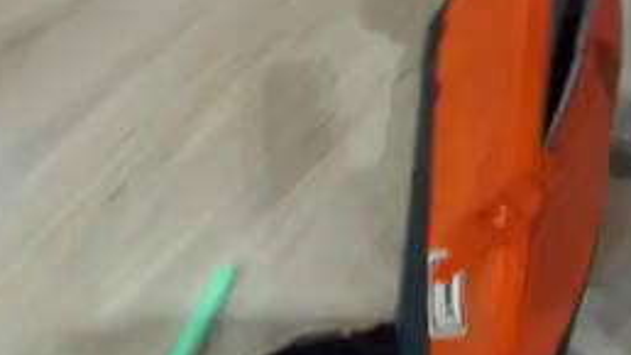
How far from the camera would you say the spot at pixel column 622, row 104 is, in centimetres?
around 45.6 centimetres
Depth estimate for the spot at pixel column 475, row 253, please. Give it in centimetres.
around 34.9 centimetres
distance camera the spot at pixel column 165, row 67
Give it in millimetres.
around 447 millimetres
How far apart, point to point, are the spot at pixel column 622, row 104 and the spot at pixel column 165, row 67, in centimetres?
around 23.1 centimetres
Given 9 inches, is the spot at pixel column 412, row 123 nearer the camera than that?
no
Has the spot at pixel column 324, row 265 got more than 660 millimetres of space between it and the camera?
no
